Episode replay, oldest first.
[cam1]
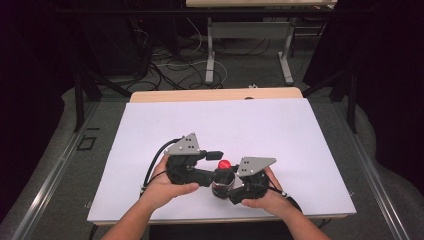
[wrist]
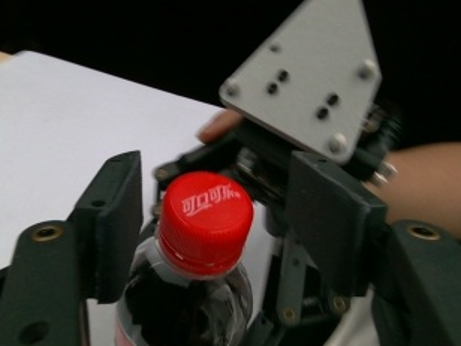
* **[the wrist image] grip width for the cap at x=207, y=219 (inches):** 1.2
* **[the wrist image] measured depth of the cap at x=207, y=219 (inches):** 4.1
